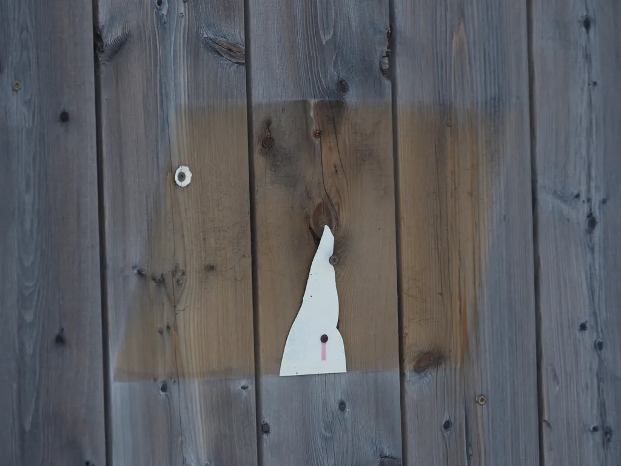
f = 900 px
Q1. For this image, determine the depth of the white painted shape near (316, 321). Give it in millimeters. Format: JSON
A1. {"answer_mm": 870}

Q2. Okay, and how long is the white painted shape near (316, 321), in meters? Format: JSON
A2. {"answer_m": 0.142}

